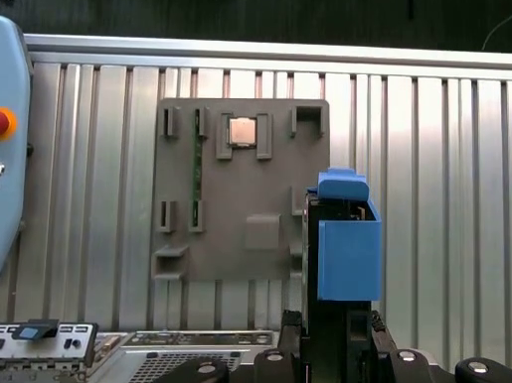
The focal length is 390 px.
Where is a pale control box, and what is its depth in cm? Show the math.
Position in the image: (4, 194)
Edge pixels: (12, 21), (12, 244)
Span in the image = 244 − 21 = 223 px
True span ≈ 24.9 cm
Distance = focal length × true span ÷ span in the image = 390 × 24.9 ÷ 223 = 43.5 cm
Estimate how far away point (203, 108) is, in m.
0.452
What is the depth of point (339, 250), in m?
0.123
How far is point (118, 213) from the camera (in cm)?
46.3
